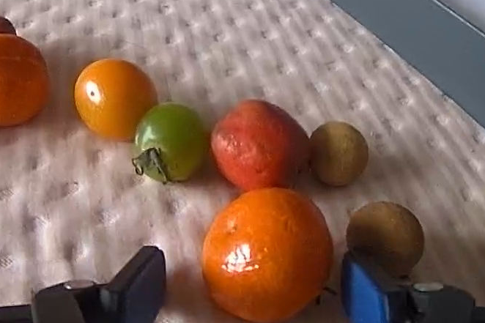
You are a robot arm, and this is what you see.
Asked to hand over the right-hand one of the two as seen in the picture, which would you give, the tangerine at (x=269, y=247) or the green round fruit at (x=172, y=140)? the tangerine
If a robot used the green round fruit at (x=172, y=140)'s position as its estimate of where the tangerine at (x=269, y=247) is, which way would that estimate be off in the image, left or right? left
